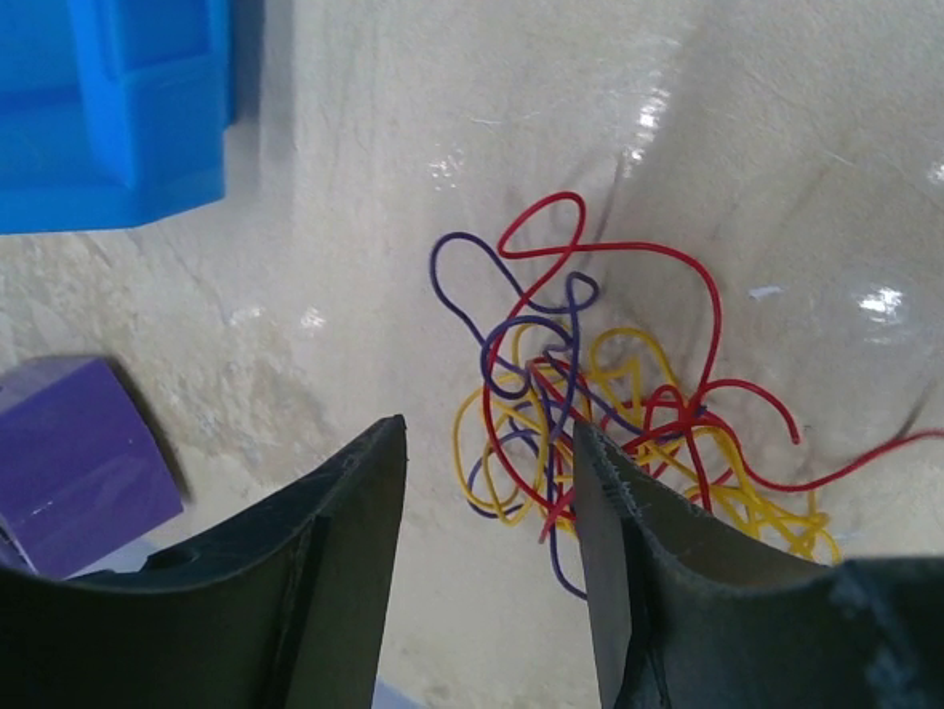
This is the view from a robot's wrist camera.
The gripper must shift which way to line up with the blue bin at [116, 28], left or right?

left

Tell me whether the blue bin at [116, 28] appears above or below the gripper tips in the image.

above

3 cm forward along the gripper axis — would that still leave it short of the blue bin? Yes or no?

yes

